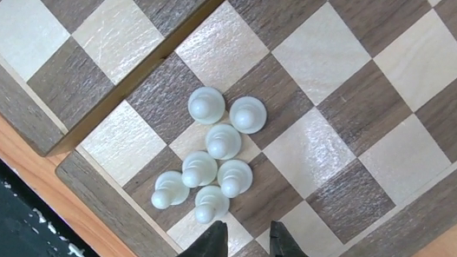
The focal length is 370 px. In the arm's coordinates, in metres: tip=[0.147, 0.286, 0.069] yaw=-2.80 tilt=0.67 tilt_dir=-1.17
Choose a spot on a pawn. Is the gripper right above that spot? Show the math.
Pawn: pixel (211, 201)
Where the gripper would land: (252, 212)
Error right in the picture ≈ -0.018 m
Error up in the picture ≈ 0.006 m
Picture right, in the arm's axes = (cos(yaw), sin(yaw)) = (cos(-2.80), sin(-2.80)) = (-0.942, -0.335)
Picture up, in the arm's axes = (-sin(yaw), cos(yaw)) = (0.335, -0.942)
Move = error right × picture right + error up × picture up = -0.018 × (-0.942, -0.335) + 0.006 × (0.335, -0.942) = (0.019, 0.000) m
New position = tip + move = (0.147, 0.286) + (0.019, 0.000) = (0.166, 0.286) m
Length of the move = √(0.019² + 0.000²) = 0.019 m
Lined up (within 0.02 m)? 0.019 < 0.02, so yes
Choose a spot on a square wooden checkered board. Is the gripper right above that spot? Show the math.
Square wooden checkered board: pixel (427, 79)
Where the gripper would land: (252, 212)
Error right in the picture ≈ 0.075 m
Error up in the picture ≈ 0.061 m
Picture right, in the arm's axes = (cos(yaw), sin(yaw)) = (cos(-2.80), sin(-2.80)) = (-0.942, -0.335)
Picture up, in the arm's axes = (-sin(yaw), cos(yaw)) = (0.335, -0.942)
Move = error right × picture right + error up × picture up = 0.075 × (-0.942, -0.335) + 0.061 × (0.335, -0.942) = (-0.050, -0.083) m
New position = tip + move = (0.147, 0.286) + (-0.050, -0.083) = (0.097, 0.203) m
Length of the move = √((-0.050)² + (-0.083)²) = 0.097 m
Lined up (within 0.02 m)? 0.097 ≥ 0.02, so no
